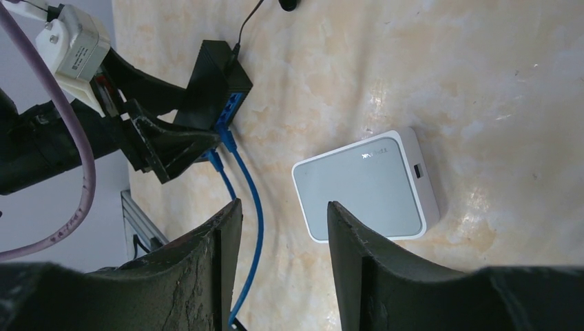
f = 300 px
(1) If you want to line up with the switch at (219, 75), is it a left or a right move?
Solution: The switch at (219, 75)? left.
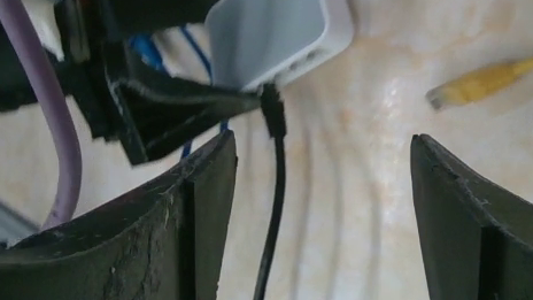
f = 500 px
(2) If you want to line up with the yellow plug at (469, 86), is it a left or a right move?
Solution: The yellow plug at (469, 86)? right.
